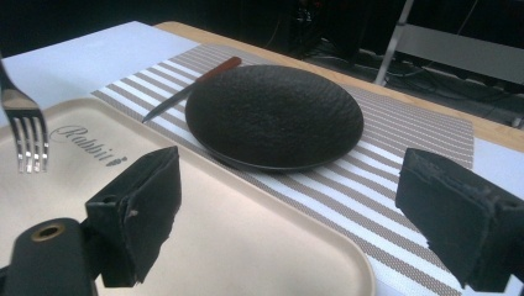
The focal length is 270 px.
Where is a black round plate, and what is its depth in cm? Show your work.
Pixel: (276, 120)
Edge pixels: (185, 113), (362, 122)
Span in the image = sqrt((362 - 185)^2 + (122 - 113)^2) = 177 px
Actual span: about 20.1 cm
Depth = focal length * actual span / span in the image = 270 * 20.1 / 177 = 30.7 cm
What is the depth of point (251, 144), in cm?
28.6
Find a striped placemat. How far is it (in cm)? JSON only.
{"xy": [342, 193], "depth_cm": 25.8}
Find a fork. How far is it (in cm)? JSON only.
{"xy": [26, 123], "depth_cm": 20.3}
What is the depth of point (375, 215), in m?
0.242
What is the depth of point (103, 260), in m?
0.064
